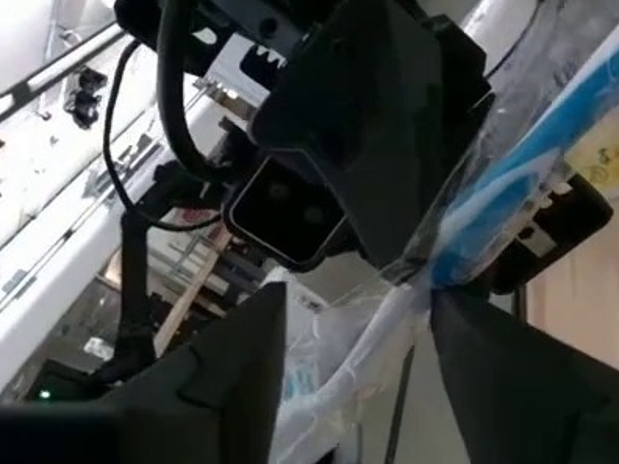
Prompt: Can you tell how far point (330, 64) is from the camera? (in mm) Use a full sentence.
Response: In this image, the depth of point (330, 64) is roughly 138 mm.

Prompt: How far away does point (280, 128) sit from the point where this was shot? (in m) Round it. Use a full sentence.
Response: The range from the camera to point (280, 128) is 0.15 m.

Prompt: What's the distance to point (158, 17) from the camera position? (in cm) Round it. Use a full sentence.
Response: The range from the camera to point (158, 17) is 16 cm.

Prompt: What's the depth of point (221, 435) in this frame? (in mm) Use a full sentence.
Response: From where the picture was taken, point (221, 435) is about 60 mm away.

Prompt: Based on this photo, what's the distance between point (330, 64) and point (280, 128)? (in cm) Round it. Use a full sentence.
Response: A string stretched from point (330, 64) to point (280, 128) would measure 2 cm.

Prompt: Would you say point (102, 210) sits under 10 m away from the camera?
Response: Yes.

